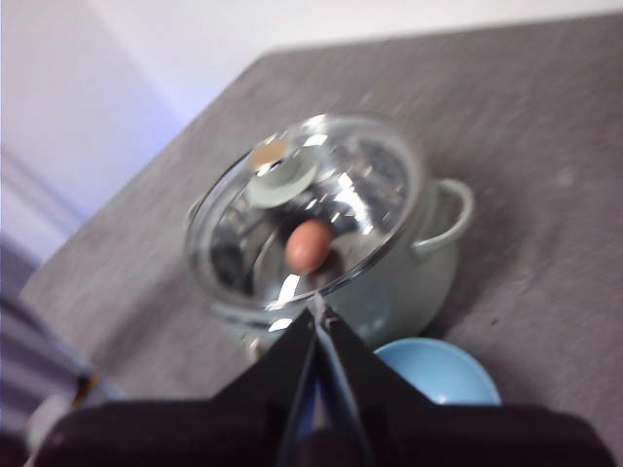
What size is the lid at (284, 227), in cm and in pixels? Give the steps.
Actual size ≈ 22.1 cm
Edge pixels: (208, 292), (398, 133)
Size in the image = √((398 - 208)² + (292 - 133)²) = 248 px
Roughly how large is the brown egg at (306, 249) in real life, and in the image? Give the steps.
Actual size ≈ 5.7 cm
Edge pixels: (296, 271), (320, 221)
Size in the image = √((320 - 296)² + (271 - 221)²) = 55 px
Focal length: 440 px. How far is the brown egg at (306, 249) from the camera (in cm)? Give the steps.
Depth = focal length × actual size / size in the image = 440 × 5.7 / 55 = 45.6 cm
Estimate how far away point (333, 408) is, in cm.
10.1
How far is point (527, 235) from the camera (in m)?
0.44
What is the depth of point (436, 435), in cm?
5.4
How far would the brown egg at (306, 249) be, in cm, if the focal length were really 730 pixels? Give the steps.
Depth = focal length × actual size / size in the image = 730 × 5.7 / 55 = 75.7 cm
